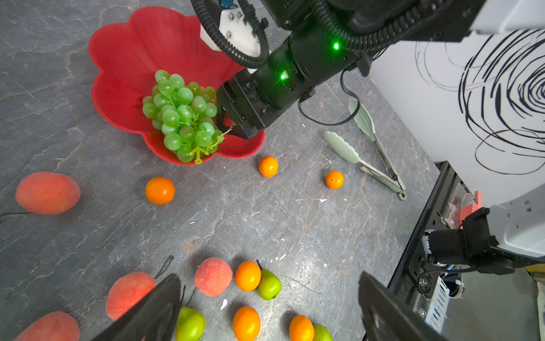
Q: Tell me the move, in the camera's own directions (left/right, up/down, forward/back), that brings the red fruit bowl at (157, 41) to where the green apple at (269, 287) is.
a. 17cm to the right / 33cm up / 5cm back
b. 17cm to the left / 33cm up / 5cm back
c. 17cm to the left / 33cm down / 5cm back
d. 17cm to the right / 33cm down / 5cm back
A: d.
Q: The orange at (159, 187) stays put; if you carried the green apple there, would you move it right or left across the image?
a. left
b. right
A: a.
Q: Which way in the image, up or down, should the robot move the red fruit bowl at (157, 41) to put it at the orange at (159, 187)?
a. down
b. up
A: a.
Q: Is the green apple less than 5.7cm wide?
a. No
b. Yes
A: b.
